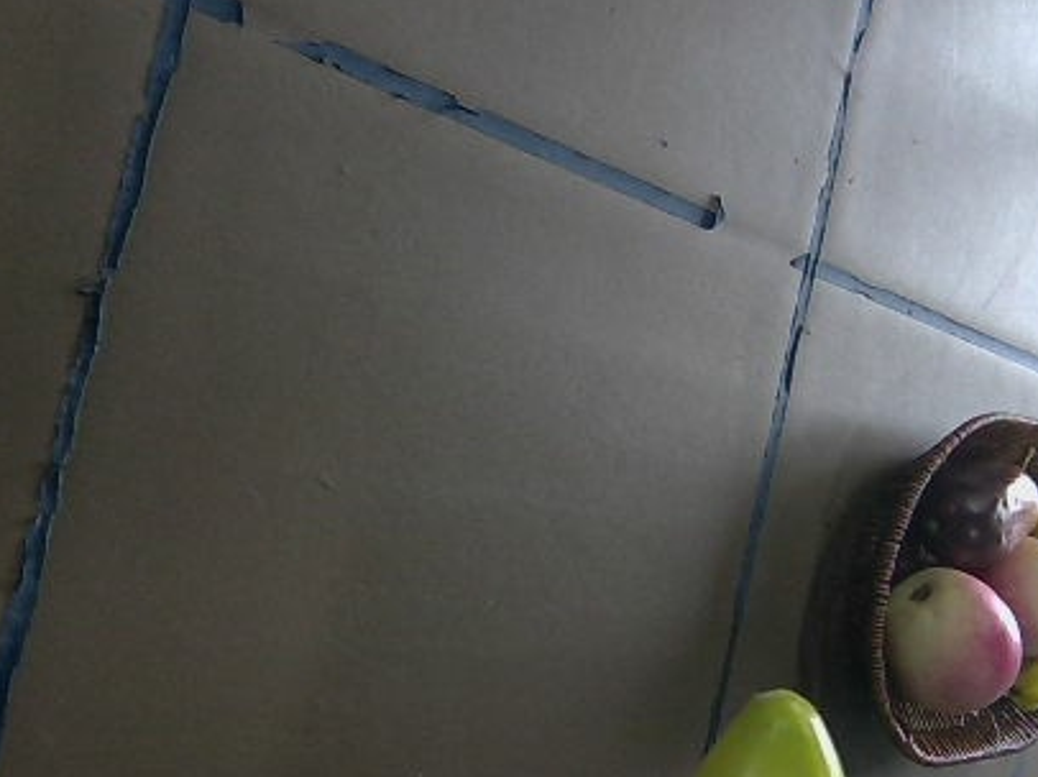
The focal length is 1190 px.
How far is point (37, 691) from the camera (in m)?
0.40
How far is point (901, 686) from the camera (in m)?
0.71
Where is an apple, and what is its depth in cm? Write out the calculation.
Pixel: (949, 630)
Endpoints: (953, 571), (953, 711)
Apparent size = 711 − 571 = 140 px
True size ≈ 8.2 cm
Distance = focal length × true size ÷ apparent size = 1190 × 8.2 ÷ 140 = 69.7 cm
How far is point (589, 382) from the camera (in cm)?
56.9
